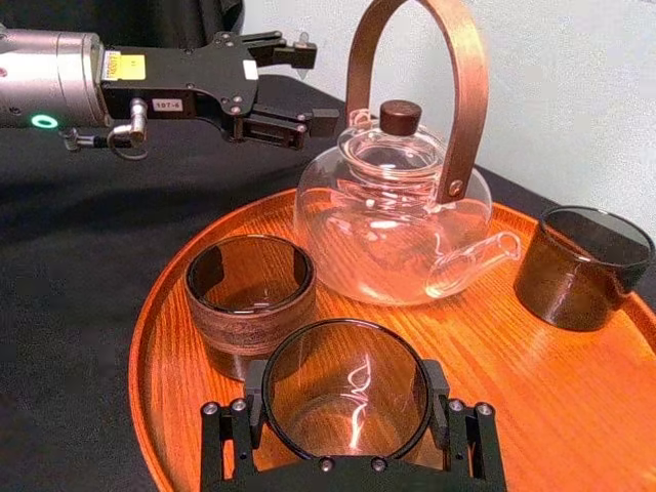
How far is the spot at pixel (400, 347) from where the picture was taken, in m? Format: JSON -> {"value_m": 0.179}
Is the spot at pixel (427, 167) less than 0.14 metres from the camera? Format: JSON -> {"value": false}
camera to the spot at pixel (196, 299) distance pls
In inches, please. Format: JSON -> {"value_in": 7.9}
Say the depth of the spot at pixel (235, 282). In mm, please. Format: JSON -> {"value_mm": 258}
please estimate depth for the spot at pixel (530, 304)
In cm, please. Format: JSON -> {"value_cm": 28.1}
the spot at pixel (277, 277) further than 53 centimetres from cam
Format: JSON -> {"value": false}
